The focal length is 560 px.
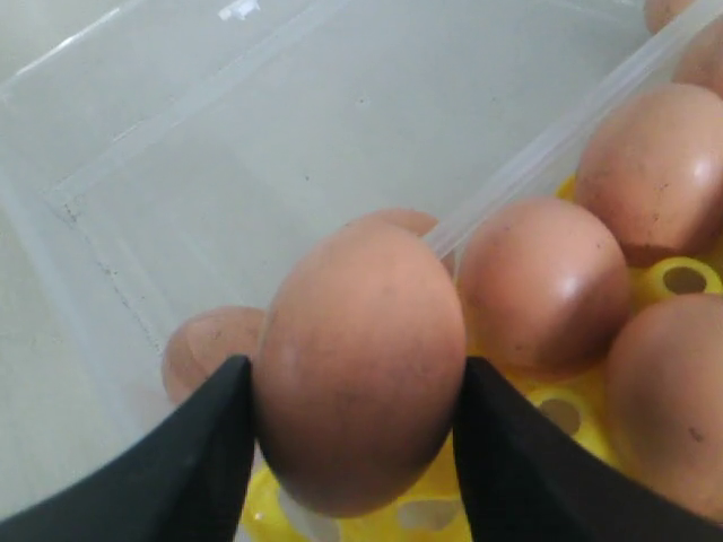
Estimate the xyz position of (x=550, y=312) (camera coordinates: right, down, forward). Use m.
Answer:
(0.045, 0.015, 0.133)

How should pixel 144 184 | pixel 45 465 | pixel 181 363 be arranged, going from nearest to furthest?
pixel 181 363 < pixel 45 465 < pixel 144 184

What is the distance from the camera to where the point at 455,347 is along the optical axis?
10.7 centimetres

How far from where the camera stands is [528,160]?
6.74 inches

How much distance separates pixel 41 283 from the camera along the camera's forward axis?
0.914 feet

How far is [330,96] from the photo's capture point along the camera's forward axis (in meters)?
0.308

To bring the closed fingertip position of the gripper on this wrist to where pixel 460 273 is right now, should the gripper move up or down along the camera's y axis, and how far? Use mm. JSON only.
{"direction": "up", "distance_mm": 25}

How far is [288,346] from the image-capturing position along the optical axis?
0.101 meters

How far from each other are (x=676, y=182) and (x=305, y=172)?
0.566 feet

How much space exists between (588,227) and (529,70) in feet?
0.545

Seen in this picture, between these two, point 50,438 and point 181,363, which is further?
point 50,438

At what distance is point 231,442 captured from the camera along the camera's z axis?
98mm

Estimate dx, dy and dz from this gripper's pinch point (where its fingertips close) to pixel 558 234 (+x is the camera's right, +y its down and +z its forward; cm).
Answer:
(4.9, -3.6, 1.6)

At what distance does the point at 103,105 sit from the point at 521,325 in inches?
11.06

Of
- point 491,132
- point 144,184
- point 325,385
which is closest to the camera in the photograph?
point 325,385

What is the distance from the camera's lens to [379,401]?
0.097 metres

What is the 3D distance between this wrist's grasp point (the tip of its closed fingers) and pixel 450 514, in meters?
0.040

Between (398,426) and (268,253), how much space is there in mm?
161

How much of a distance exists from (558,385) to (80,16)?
0.500 metres

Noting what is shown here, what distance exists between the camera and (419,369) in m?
0.099

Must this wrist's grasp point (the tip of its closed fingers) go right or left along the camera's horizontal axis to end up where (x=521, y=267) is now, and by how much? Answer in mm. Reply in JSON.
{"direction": "right", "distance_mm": 40}

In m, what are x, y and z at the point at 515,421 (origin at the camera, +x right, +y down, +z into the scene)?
(0.025, 0.028, 0.090)

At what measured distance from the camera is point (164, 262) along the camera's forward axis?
0.264 m

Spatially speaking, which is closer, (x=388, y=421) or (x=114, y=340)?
(x=388, y=421)

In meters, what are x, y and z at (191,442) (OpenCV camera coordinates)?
(-0.025, 0.028, 0.082)

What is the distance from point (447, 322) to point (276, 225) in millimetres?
164
